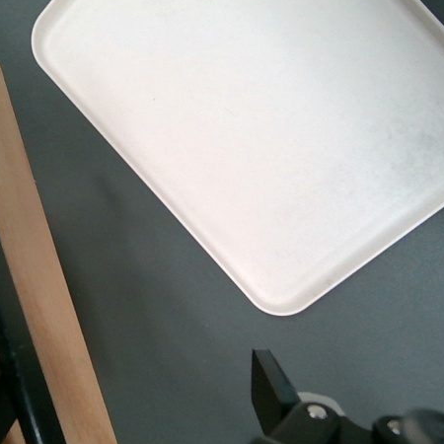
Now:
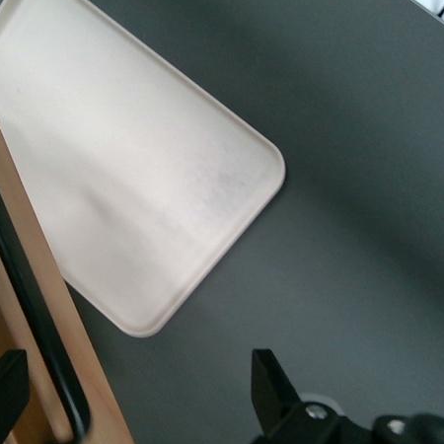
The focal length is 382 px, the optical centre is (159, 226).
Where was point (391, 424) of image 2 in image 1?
on the gripper
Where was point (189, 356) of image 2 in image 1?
[329, 346]
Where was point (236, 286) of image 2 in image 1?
[408, 273]
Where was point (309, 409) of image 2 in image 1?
on the gripper
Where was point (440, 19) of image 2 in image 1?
out of view
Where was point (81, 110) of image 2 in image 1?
[249, 24]
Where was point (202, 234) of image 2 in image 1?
[380, 205]
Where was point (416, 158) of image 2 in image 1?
out of view
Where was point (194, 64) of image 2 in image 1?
out of view
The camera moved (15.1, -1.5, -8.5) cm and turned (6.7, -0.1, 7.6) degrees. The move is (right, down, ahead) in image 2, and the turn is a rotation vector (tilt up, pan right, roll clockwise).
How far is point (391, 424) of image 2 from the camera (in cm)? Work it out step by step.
Match in image 1: it moves with the camera, so can't triangulate
Depth: about 9.0 cm
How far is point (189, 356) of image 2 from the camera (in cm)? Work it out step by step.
Match in image 1: (329, 346)
Lens distortion: small
With the camera's turn undone = (329, 346) rotated by (-6.7, 0.1, -7.6) degrees = (355, 372)
Shift in x = 355 - 189 = 166 px
Pixels from centre = 355 - 159 = 196 px
Depth = (focal length * move right - pixels from centre * move ahead) / shift = (382 * 15.1 - 196 * (-8.5)) / 166 = (5768.2 - (-1666)) / 166 = 7434.2 / 166 = 44.8 cm
